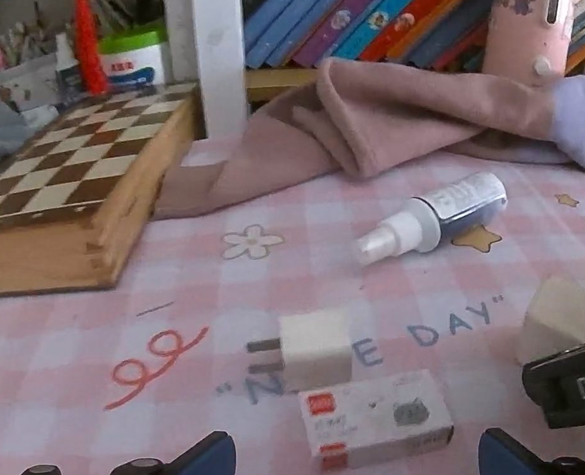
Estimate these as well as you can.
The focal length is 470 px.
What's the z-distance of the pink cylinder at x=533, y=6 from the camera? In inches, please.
14.4 in
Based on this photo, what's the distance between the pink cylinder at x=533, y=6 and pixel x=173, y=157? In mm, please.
347 mm
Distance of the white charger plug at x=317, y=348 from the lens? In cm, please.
18.4 cm
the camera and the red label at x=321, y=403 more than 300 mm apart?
no
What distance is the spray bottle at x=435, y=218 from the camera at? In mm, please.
255 mm
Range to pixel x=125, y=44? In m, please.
0.458 m
